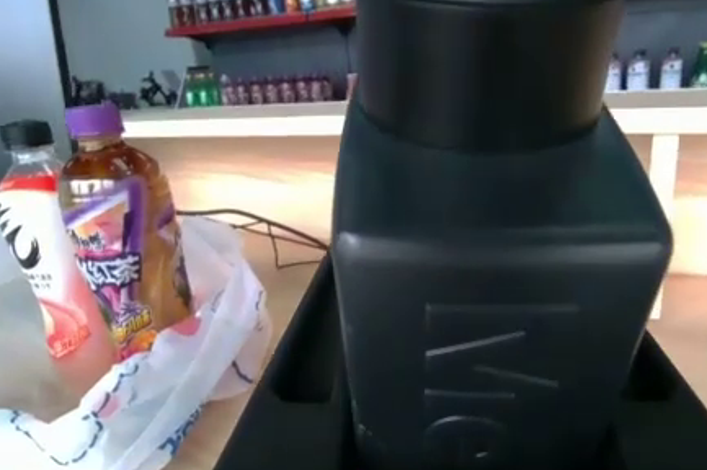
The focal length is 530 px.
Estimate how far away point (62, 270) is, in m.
0.386
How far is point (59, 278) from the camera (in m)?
0.389
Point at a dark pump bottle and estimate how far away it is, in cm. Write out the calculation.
Pixel: (503, 240)
Edges: (332, 251), (670, 251)
Size in pixels = 670 - 332 = 338 px
Actual size ≈ 3.4 cm
Distance = focal length × actual size / size in pixels = 530 × 3.4 / 338 = 5.3 cm
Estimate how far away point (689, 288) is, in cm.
50.3
